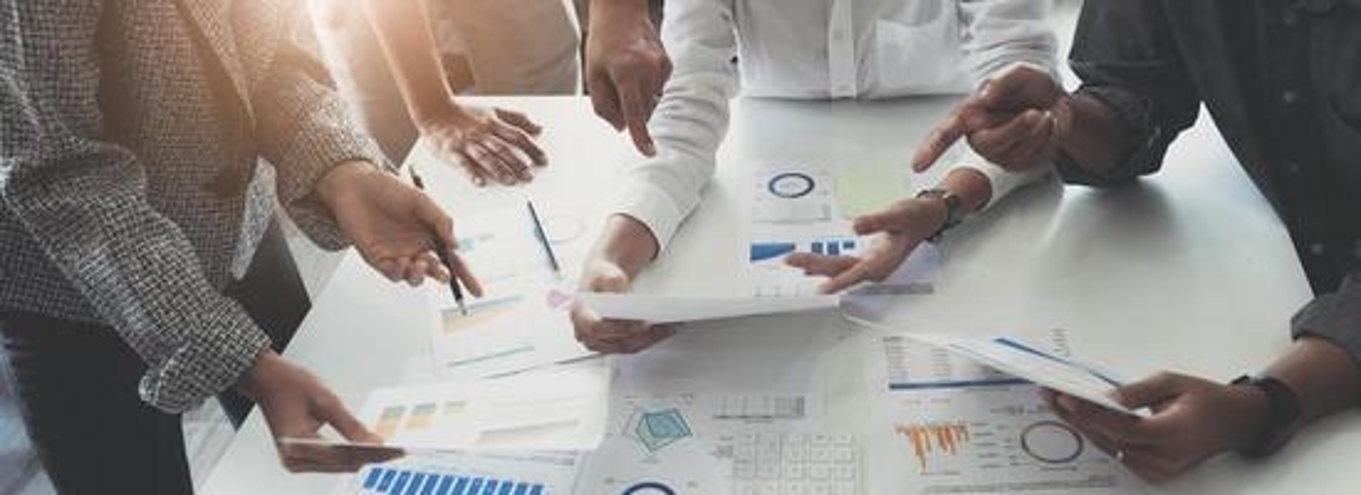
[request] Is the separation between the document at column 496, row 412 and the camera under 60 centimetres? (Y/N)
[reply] N
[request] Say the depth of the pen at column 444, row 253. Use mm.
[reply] 1625 millimetres.
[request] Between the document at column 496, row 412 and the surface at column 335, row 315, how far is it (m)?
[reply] I'd say 0.301 metres.
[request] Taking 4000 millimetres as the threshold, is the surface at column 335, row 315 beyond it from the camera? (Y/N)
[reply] N
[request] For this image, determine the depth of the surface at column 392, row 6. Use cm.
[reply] The depth is 213.5 centimetres.
